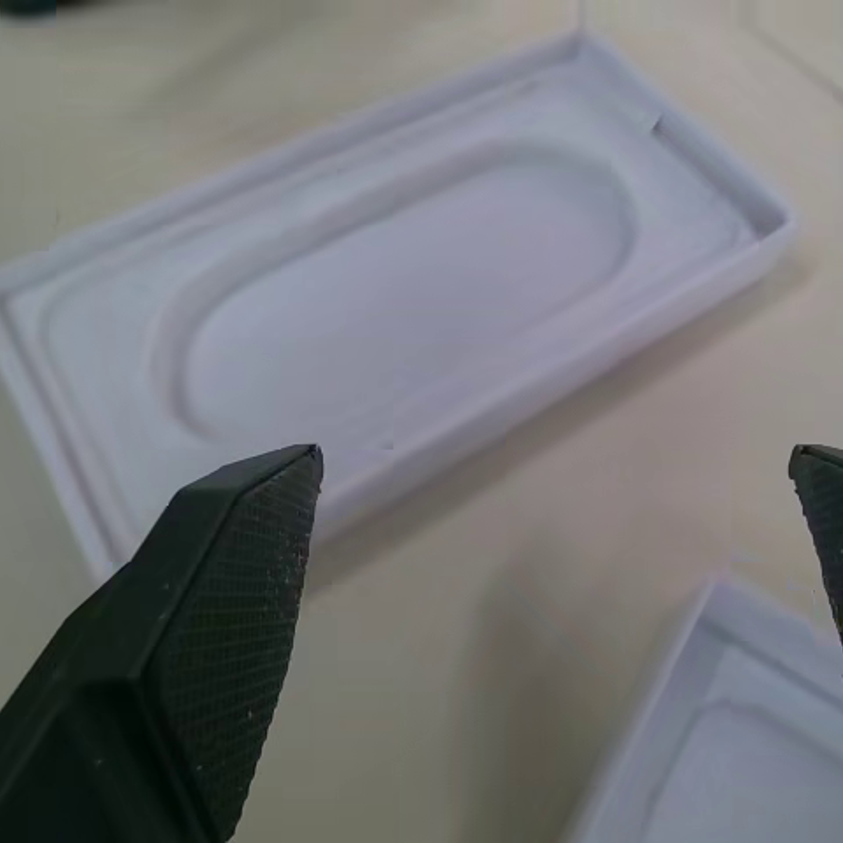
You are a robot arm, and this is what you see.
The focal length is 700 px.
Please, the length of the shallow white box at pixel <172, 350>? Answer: 19.3 centimeters
